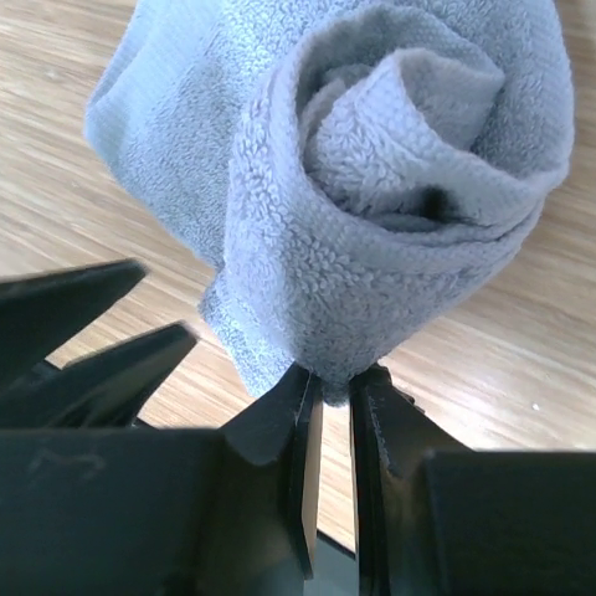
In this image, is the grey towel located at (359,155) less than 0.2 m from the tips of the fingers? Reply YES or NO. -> YES
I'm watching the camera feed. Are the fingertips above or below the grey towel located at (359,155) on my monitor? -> below
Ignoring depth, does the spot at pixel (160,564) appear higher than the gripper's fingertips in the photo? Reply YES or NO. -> NO
